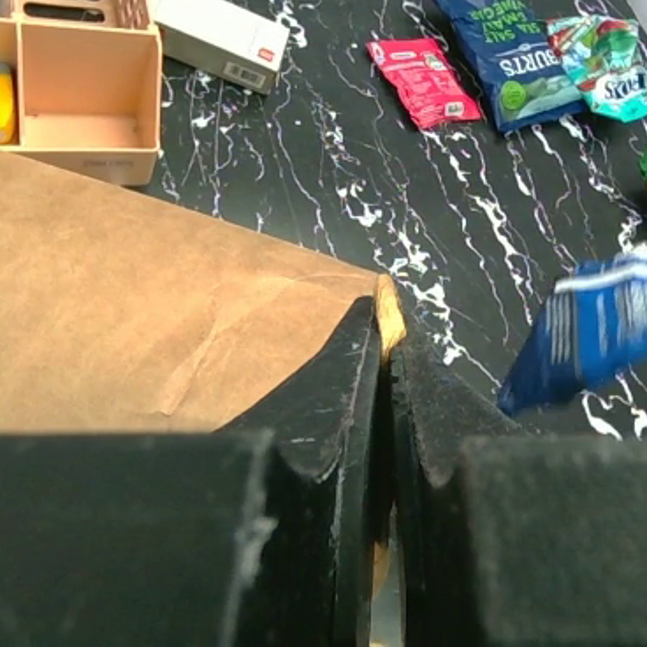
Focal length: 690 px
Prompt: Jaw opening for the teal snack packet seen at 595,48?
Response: I'd say 8.4 cm.

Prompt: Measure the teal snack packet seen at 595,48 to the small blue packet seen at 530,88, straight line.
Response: I get 12.9 cm.

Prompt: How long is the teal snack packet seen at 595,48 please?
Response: I'd say 13.7 cm.

